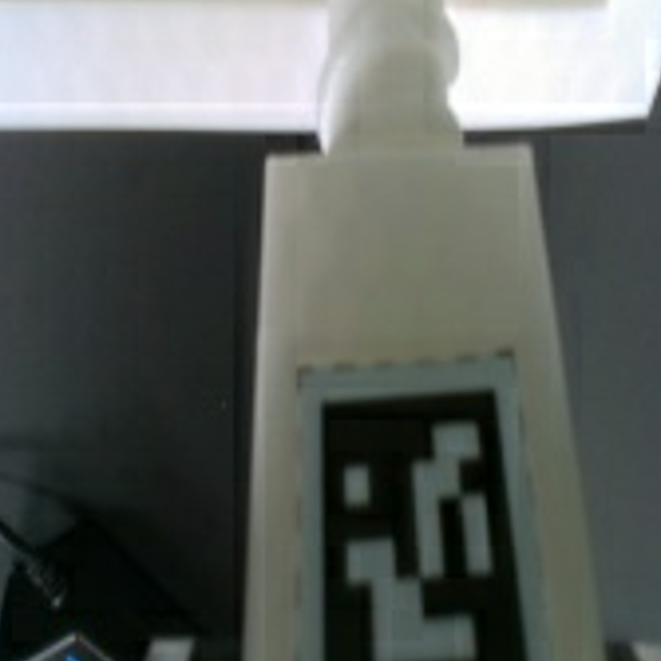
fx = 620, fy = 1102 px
| viewer distance to point (247, 239) | 21.7 cm |
| viewer distance to point (108, 599) | 28.7 cm |
| viewer distance to point (591, 85) | 15.7 cm |
